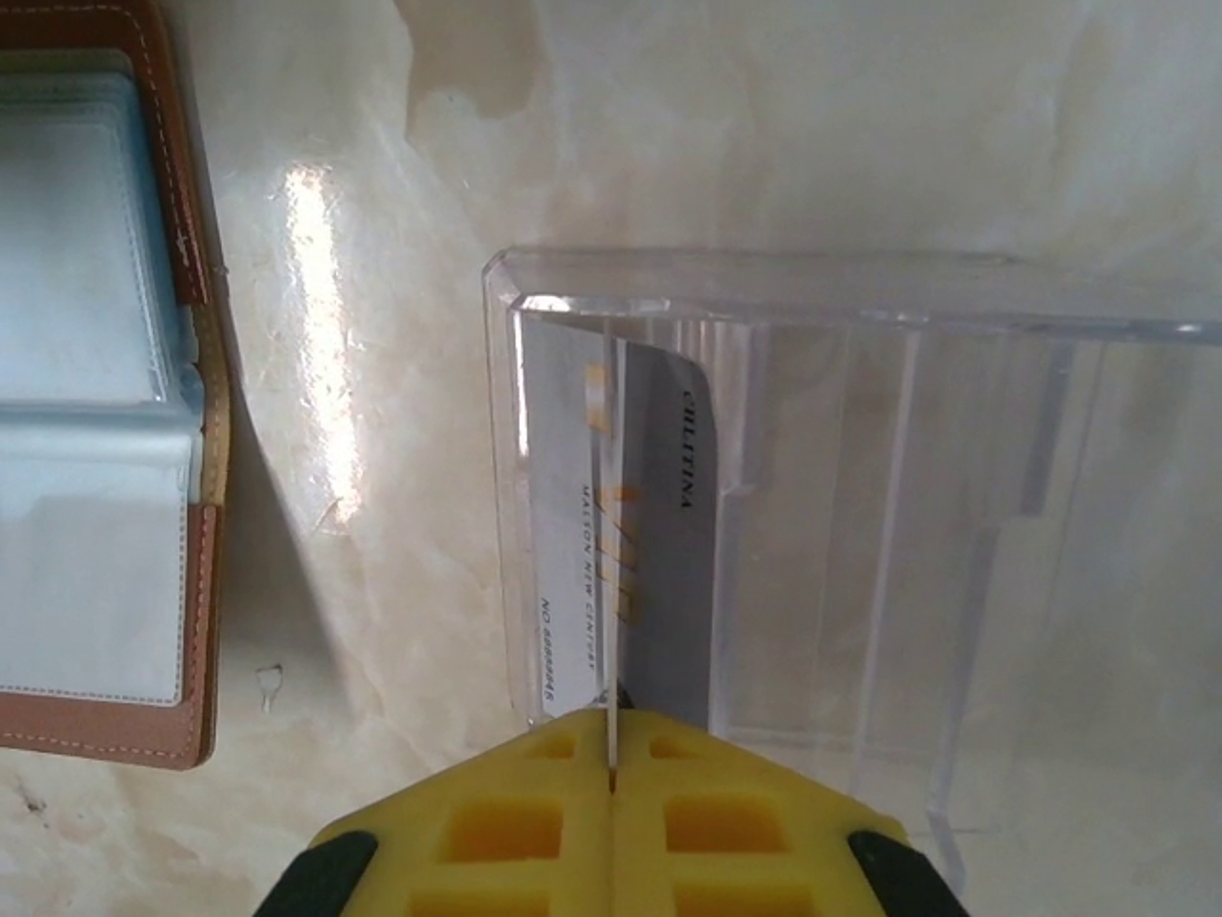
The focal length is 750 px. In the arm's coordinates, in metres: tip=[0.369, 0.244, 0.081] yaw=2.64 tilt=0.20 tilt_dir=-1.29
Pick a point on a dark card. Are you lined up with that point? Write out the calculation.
Dark card: at (673, 575)
Spot straight below the gripper: (636, 653)
Error right in the picture ≈ 0.006 m
Error up in the picture ≈ 0.012 m
Picture right, in the arm's axes = (cos(yaw), sin(yaw)) = (cos(2.64), sin(2.64)) = (-0.877, 0.481)
Picture up, in the arm's axes = (-sin(yaw), cos(yaw)) = (-0.481, -0.877)
Move = error right · picture right + error up · picture up = 0.006 · (-0.877, 0.481) + 0.012 · (-0.481, -0.877) = (-0.011, -0.008) m
Goal = tip + move = (0.369, 0.244) + (-0.011, -0.008) = (0.358, 0.236) m
Length of the move = √((-0.011)² + (-0.008)²) = 0.014 m
Lined up (within 0.02 m)? 0.014 < 0.02, so yes
